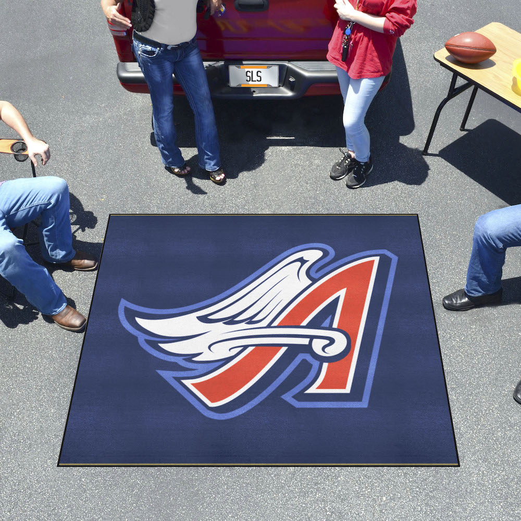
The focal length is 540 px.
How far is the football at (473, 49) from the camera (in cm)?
331.4
